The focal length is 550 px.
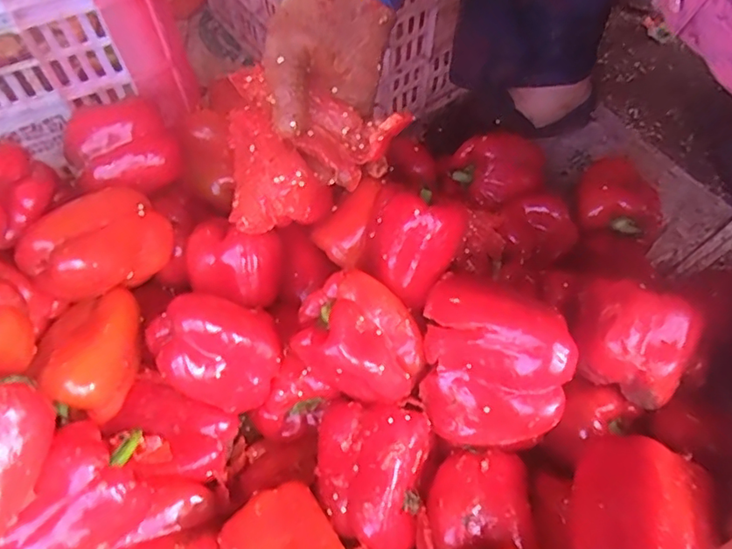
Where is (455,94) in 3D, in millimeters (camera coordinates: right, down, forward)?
(125, -252, 771)

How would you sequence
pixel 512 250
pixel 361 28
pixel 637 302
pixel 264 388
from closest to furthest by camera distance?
pixel 361 28 < pixel 637 302 < pixel 264 388 < pixel 512 250

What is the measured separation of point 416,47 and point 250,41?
310mm

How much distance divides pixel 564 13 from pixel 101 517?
56.4cm

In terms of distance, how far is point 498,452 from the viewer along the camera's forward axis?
1.509ft

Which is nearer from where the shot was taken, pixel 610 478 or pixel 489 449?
pixel 610 478

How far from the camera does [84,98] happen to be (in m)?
0.53

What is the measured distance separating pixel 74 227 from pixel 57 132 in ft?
0.60

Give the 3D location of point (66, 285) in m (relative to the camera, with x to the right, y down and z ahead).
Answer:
(-0.237, 0.009, 0.434)

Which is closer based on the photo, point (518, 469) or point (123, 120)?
point (518, 469)

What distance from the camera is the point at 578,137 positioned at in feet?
2.43

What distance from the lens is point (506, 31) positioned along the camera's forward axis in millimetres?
548

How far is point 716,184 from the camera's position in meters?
0.71

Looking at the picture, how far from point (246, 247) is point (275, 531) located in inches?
9.16

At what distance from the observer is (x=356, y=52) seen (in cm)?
39.0

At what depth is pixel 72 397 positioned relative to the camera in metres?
0.42

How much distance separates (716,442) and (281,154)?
0.41 metres

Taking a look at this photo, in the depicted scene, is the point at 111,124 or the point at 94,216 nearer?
the point at 94,216

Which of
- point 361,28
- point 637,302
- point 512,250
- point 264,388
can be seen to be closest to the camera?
point 361,28

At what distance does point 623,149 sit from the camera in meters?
0.74

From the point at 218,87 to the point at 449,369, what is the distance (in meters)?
0.51

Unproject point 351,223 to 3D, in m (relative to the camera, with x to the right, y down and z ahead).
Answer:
(-0.015, -0.050, 0.535)

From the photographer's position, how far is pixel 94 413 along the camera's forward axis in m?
0.43
